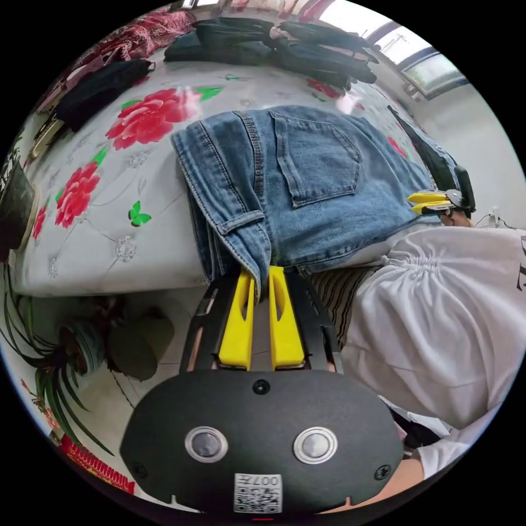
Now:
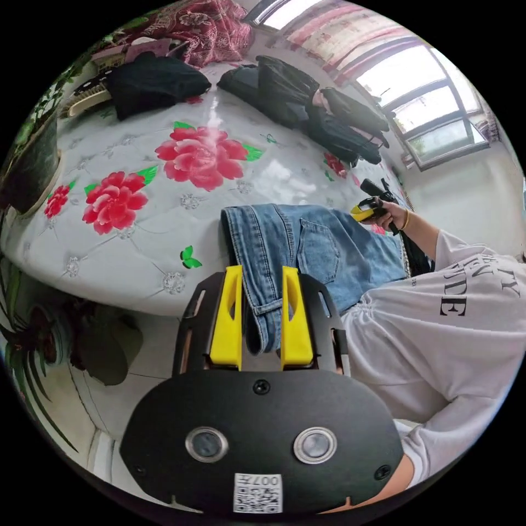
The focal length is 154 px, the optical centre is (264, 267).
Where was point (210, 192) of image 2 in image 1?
[158, 141]
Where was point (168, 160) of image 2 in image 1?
[117, 136]
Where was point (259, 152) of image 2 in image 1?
[217, 89]
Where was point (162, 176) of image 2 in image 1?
[111, 151]
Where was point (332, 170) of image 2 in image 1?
[321, 93]
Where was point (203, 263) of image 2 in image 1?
[152, 215]
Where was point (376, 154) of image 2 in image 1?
[367, 72]
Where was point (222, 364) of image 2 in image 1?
on the gripper
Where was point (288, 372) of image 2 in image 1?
on the gripper
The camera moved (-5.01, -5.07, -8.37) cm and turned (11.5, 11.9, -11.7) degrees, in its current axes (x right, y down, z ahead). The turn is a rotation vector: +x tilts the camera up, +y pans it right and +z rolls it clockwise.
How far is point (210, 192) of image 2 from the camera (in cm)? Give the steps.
Same point in image 1: (158, 141)
Lens distortion: too large to triangulate
Estimated depth: about 22.6 cm
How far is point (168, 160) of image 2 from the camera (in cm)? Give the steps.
Same point in image 1: (117, 136)
Lens distortion: too large to triangulate
Estimated depth: about 19.6 cm
